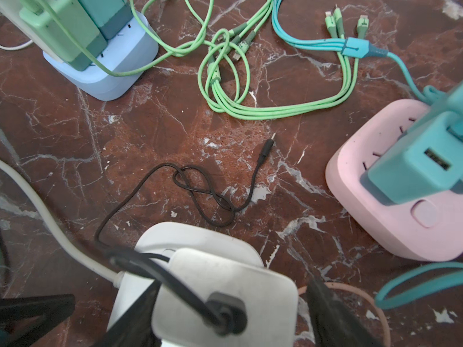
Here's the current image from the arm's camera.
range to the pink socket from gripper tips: 0.13 m
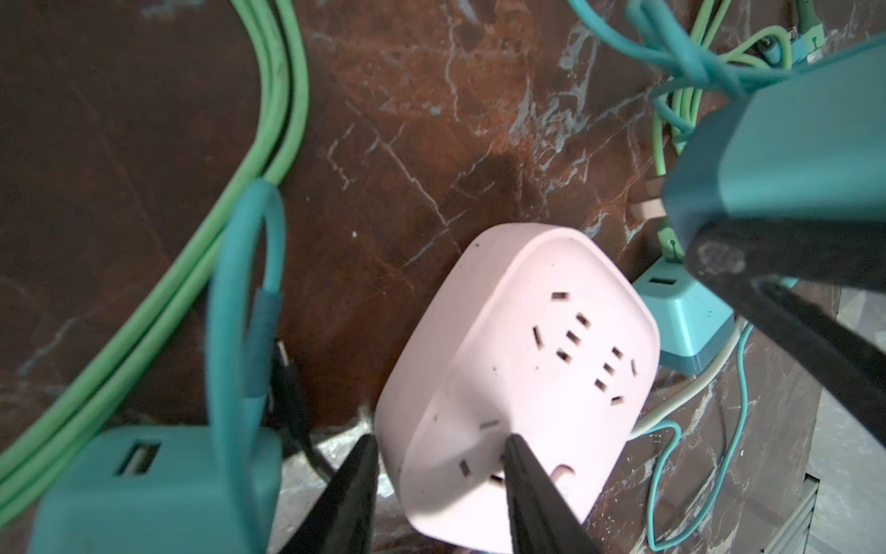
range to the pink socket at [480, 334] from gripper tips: 0.04 m
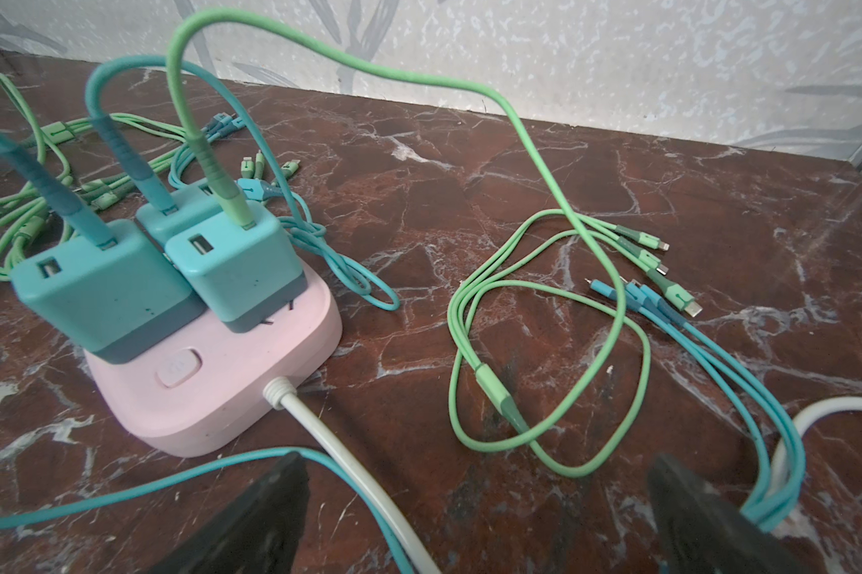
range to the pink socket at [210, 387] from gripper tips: 0.13 m
